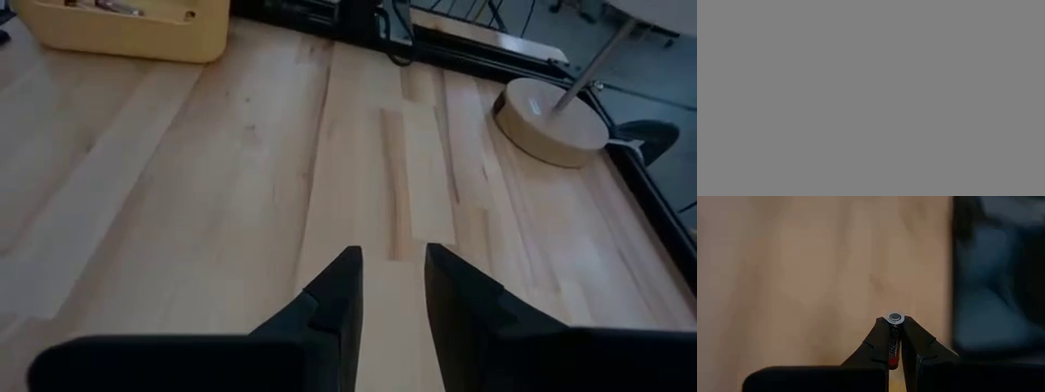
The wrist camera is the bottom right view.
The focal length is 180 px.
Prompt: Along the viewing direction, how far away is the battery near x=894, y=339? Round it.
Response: 9 cm

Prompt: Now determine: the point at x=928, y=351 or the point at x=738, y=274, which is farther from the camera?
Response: the point at x=738, y=274

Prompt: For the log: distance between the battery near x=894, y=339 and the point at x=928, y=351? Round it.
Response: 3 cm

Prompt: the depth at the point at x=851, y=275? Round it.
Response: 30 cm

